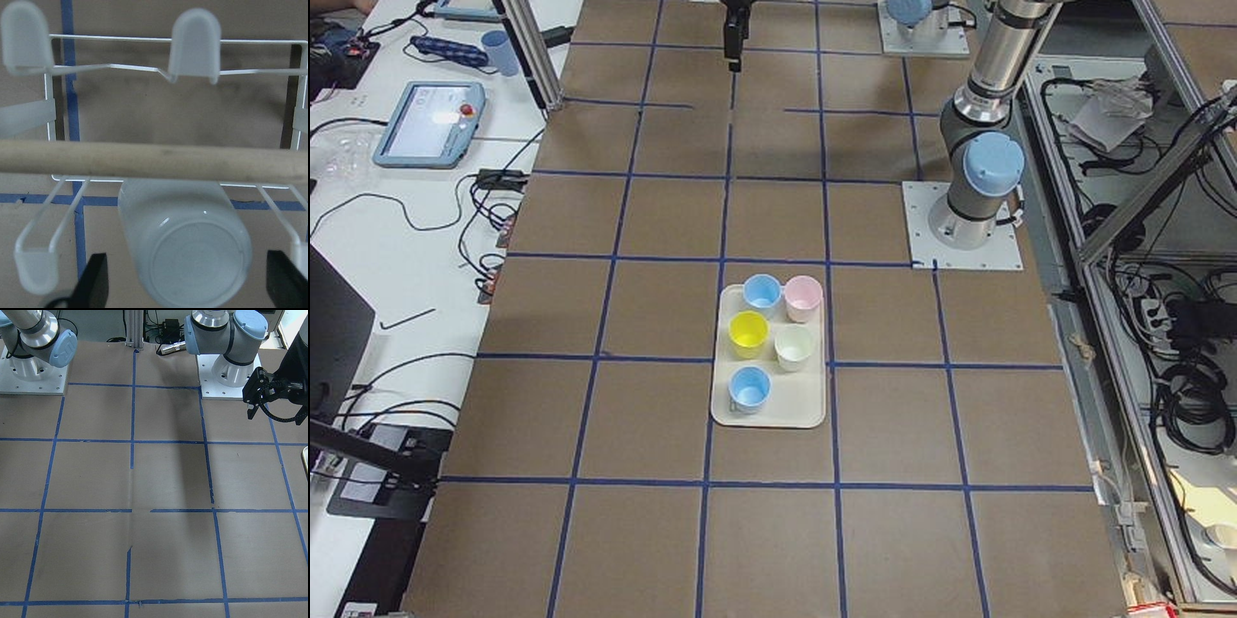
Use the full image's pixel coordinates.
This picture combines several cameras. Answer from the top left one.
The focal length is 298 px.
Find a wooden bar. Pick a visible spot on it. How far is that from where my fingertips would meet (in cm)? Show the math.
Where the fingertips would meet: at (185, 261), depth ≈ 16.0 cm
Wooden bar: at (149, 160), depth ≈ 11.1 cm
Forward = object depth - fingertip depth = 11.1 - 16.0 = -4.9 cm
Right of the fingertips ≈ -1.7 cm
Down from the fingertips ≈ -5.5 cm
Distance = √(forward² + right² + down²) = √((-4.9)² + (-1.7)² + (-5.5)²) = 7.6 cm
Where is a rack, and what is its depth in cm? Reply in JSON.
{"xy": [195, 38], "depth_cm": 11.6}
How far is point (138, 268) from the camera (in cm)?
14.1
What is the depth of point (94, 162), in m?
0.11
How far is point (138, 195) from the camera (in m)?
0.17
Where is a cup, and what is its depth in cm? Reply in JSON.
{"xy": [184, 253], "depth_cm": 13.8}
